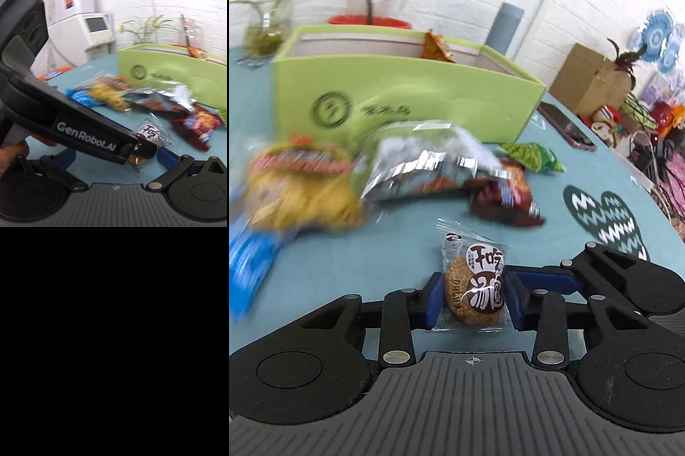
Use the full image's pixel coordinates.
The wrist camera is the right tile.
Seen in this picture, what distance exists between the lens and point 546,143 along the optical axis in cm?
37.1

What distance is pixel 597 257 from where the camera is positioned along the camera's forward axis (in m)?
0.156

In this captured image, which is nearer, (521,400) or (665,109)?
(521,400)

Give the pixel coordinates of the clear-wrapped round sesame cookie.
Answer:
(473, 291)

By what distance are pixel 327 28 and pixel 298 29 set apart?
0.040m

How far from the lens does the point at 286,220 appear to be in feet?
0.438

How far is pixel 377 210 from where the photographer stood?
0.643 ft

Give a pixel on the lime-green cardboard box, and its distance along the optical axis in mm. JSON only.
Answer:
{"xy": [408, 87], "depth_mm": 207}

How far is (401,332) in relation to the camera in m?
0.074

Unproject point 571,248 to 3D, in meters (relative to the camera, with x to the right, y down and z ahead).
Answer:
(0.112, 0.021, 0.239)

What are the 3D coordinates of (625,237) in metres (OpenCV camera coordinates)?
(0.216, 0.014, 0.287)

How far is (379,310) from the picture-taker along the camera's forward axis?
92 mm

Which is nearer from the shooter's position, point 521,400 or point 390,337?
point 521,400

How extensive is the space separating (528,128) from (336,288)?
0.362 m

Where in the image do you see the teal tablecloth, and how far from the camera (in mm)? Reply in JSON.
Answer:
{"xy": [348, 266], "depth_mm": 161}

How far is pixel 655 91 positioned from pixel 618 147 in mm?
874

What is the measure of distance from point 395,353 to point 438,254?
126mm

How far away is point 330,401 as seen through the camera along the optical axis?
0.045 m

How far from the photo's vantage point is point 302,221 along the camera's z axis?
5.53 inches

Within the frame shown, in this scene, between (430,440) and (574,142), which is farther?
(574,142)
